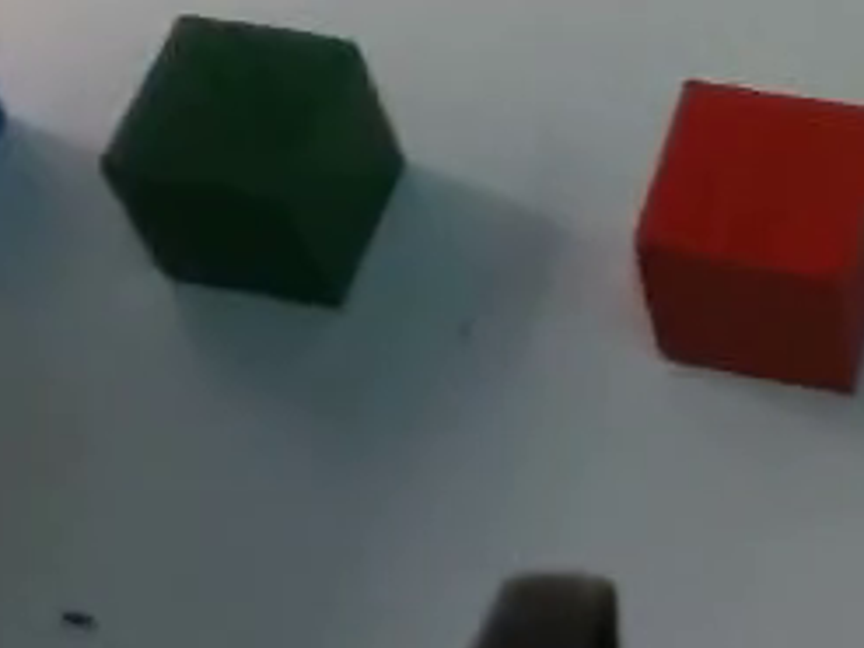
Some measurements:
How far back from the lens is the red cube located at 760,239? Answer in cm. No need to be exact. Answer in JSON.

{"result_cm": 48}

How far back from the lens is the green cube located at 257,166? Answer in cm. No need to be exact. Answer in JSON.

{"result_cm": 51}

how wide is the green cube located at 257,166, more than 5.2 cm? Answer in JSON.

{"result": true}

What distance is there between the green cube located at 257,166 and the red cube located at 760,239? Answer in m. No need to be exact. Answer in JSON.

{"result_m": 0.12}

